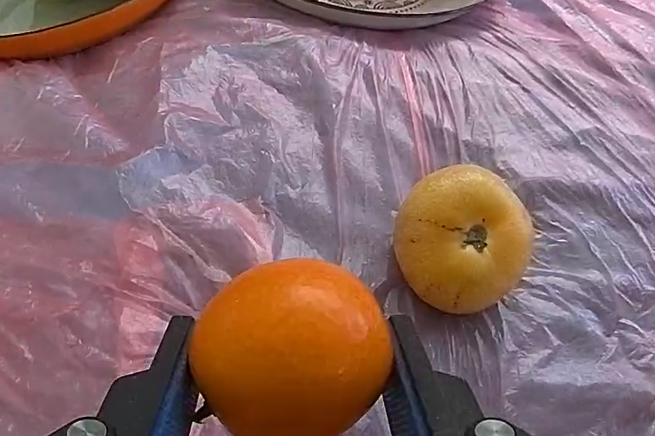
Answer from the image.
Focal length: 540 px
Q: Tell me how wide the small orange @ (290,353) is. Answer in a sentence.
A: A grasp on the small orange @ (290,353) requires a jaw opening of about 1.5 inches.
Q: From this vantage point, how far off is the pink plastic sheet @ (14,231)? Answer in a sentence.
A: The distance from the camera to the pink plastic sheet is 7.2 inches.
